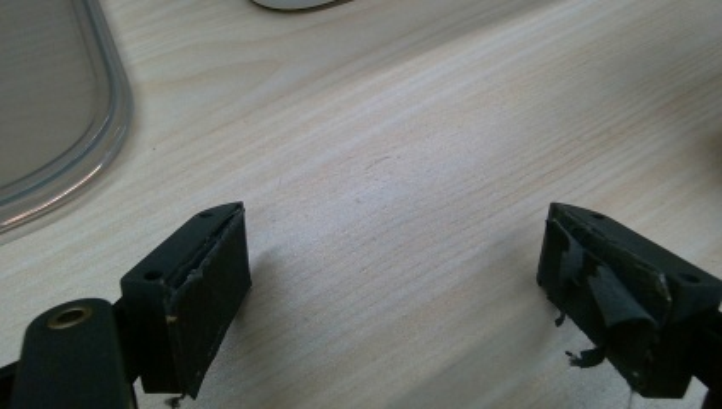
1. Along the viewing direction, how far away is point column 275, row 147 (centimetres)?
approx. 12.3cm
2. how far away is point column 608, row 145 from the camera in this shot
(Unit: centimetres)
approx. 12.1cm
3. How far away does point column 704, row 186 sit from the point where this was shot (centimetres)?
approx. 11.3cm
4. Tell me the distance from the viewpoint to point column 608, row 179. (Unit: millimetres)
approx. 115mm
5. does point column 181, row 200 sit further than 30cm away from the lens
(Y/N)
N
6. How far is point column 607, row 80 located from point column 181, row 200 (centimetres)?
approx. 15.4cm
